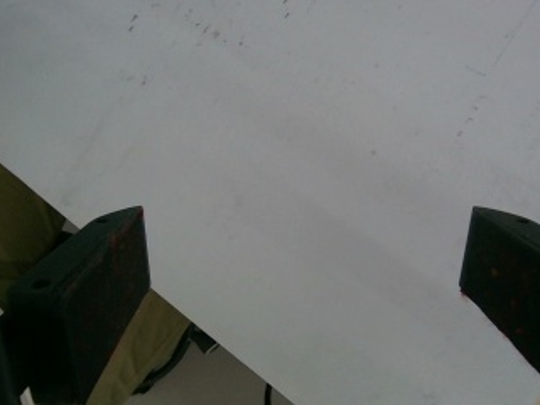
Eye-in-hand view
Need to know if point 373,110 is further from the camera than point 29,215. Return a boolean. false
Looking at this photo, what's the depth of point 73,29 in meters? about 0.314 meters
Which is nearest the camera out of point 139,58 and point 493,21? point 493,21
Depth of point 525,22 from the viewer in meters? about 0.247 meters
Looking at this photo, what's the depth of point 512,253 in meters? about 0.081 meters
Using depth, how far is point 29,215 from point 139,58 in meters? about 0.329 meters
